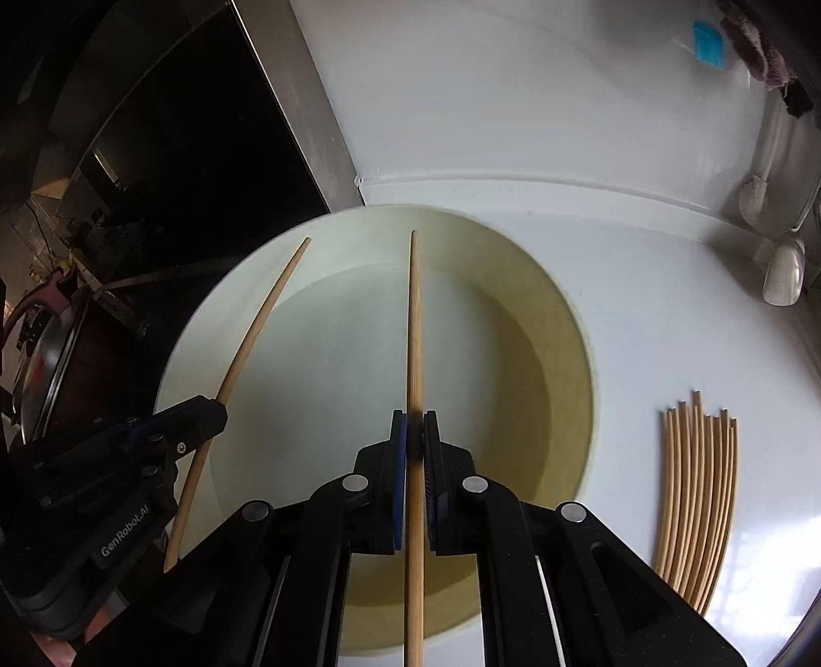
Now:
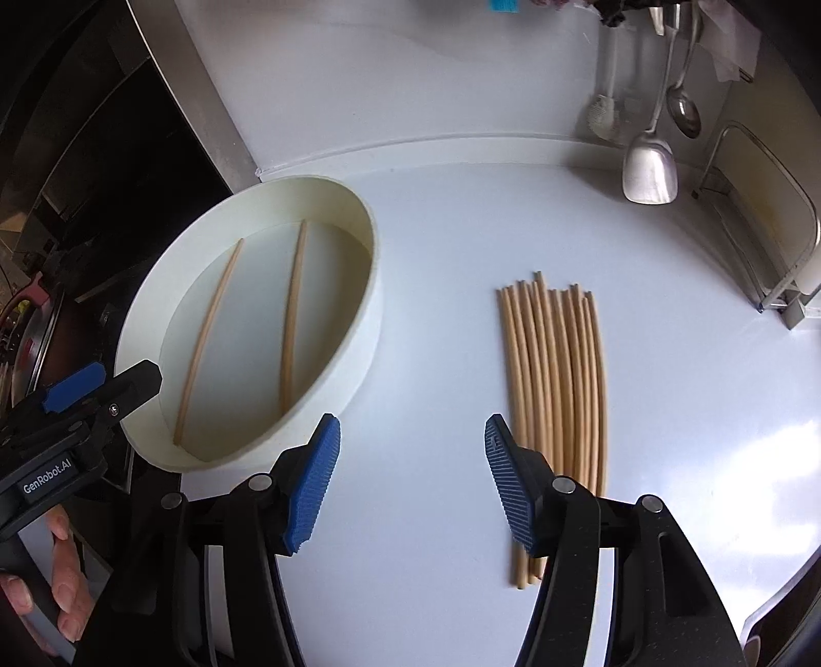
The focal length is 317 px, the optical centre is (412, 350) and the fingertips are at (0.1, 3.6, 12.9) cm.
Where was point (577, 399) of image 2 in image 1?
[707, 546]
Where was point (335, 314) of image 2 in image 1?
[484, 408]
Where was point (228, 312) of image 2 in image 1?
[318, 363]
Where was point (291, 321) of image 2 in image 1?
[416, 401]
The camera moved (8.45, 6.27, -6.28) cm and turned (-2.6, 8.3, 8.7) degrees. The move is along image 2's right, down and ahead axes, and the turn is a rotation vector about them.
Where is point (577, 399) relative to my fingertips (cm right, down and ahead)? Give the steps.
Match in image 1: (707, 546)
Lens distortion: too large to triangulate
Depth by eye ≈ 21.1 cm
Right of the camera ≈ 12.2 cm
Down from the camera ≈ 3.7 cm
Offset = (right, down, depth) - fingertips = (12.2, 3.7, 21.1) - (0.1, 3.6, 12.9) = (12.1, 0.1, 8.2) cm
If I closed now, would that point be between the fingertips? no
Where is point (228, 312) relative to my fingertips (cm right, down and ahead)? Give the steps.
Match in image 1: (318, 363)
Lens distortion: too large to triangulate
Depth by eye ≈ 27.3 cm
Right of the camera ≈ -18.2 cm
Down from the camera ≈ -3.8 cm
Offset = (right, down, depth) - fingertips = (-18.2, -3.8, 27.3) - (0.1, 3.6, 12.9) = (-18.3, -7.4, 14.4) cm
If I closed now, would that point be between the fingertips? no
